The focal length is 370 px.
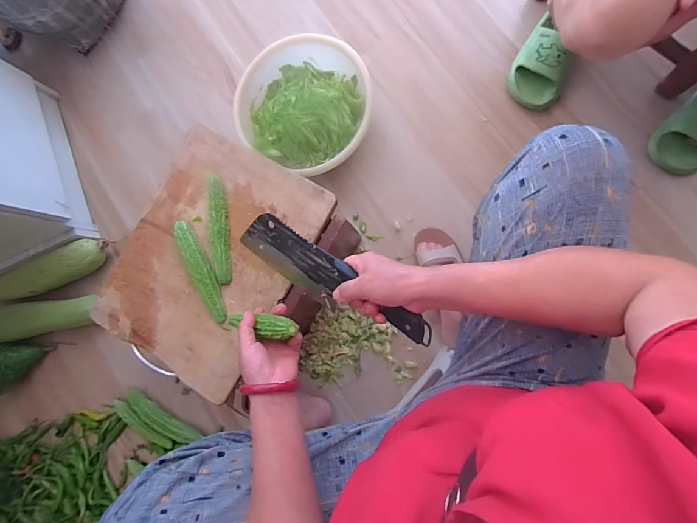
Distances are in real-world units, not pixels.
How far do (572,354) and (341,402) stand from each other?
512mm

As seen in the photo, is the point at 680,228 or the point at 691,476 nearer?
the point at 691,476

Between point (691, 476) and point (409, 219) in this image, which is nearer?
point (691, 476)

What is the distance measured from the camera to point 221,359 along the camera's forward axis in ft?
2.001

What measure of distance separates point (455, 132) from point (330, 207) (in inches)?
15.09

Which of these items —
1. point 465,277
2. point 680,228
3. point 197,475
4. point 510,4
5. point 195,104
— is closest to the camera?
point 465,277

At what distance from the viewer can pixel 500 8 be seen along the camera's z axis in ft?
2.667

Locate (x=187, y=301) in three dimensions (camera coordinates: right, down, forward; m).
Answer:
(-0.273, 0.067, 0.628)

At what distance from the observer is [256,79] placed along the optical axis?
0.799 metres

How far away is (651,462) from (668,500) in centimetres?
2.1

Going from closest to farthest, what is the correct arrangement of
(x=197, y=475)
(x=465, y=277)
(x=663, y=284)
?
(x=663, y=284) → (x=465, y=277) → (x=197, y=475)

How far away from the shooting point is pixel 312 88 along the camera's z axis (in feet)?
2.572

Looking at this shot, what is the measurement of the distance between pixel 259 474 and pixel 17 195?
76.0 cm

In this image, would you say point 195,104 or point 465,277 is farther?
point 195,104

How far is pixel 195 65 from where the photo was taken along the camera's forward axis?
35.67 inches

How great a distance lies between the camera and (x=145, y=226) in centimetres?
64.6

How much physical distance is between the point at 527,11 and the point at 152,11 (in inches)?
35.37

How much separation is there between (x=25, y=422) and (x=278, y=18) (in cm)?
117.4

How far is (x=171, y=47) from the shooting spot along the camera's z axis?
3.041 feet

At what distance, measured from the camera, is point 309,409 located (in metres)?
0.731

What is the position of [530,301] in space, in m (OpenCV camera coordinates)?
(0.182, 0.040, 0.371)

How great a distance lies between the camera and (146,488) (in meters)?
0.429

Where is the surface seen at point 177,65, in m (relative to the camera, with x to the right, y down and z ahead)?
(-0.424, -0.485, 0.918)
